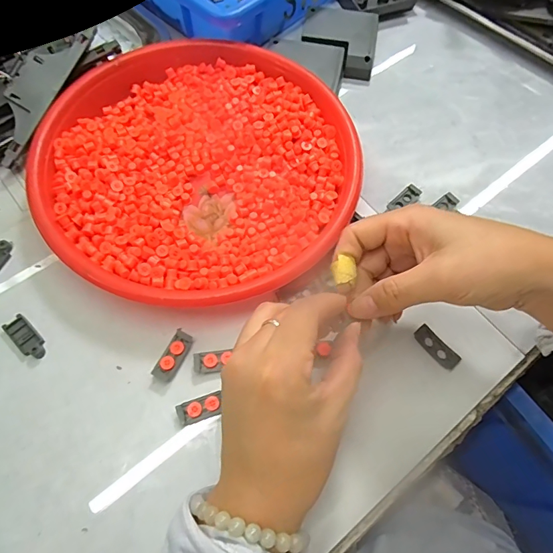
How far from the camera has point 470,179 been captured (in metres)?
0.363

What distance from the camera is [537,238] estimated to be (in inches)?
8.76

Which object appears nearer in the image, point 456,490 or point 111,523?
point 111,523

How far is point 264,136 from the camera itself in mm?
353

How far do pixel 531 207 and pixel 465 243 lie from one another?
0.630ft

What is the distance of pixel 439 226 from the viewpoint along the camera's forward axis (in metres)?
0.228

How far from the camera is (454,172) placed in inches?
14.43

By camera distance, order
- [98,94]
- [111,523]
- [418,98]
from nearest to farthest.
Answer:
1. [111,523]
2. [98,94]
3. [418,98]

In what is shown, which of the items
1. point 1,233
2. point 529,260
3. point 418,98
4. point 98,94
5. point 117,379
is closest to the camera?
point 529,260

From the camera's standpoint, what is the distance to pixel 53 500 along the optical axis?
25.2 cm

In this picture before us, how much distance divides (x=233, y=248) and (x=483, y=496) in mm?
360

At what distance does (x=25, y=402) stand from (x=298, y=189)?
0.251 m

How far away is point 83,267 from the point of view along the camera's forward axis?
0.283m

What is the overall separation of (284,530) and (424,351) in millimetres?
161

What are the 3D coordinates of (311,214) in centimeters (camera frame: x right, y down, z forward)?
(2.8, -4.9, 32.5)

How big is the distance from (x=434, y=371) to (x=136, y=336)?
213 millimetres

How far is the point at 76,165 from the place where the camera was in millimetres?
330

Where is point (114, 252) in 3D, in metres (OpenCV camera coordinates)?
(-0.117, -0.018, 0.299)

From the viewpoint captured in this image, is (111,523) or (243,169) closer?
(111,523)

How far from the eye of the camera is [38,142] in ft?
1.076

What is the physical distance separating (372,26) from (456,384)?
358 millimetres

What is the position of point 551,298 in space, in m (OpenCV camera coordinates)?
(0.150, 0.012, 0.227)

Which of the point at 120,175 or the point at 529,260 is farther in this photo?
the point at 120,175
